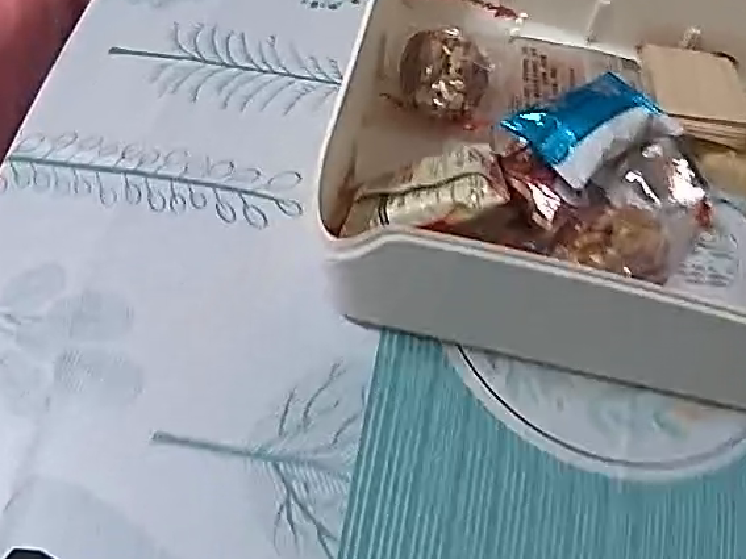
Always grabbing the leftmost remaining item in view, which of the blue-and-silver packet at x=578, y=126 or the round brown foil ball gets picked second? The blue-and-silver packet
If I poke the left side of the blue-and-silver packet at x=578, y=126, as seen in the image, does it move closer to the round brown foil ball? No
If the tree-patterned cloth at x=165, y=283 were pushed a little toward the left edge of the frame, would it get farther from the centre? Yes
